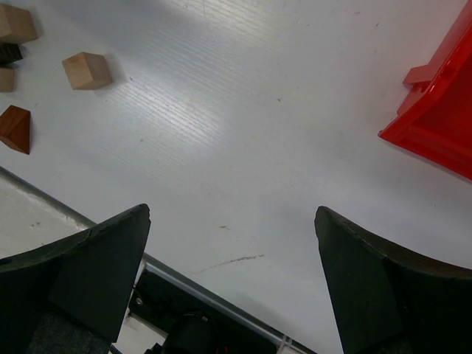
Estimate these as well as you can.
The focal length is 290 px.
Prompt: How far does the reddish-brown block at (15, 119) lie from the point of view of this shot?
Response: 35.1 centimetres

Prompt: Before the grasp: does the light tan cube at (87, 71) fit within a 3 centimetres grip aperture? Answer yes or no.
Response: no

Prompt: how far between the light tan cube at (87, 71) and the reddish-brown block at (15, 119)
Response: 13.8 centimetres

Prompt: Give me the range from the camera to the light tan cube at (87, 71).
Response: 29.2 centimetres

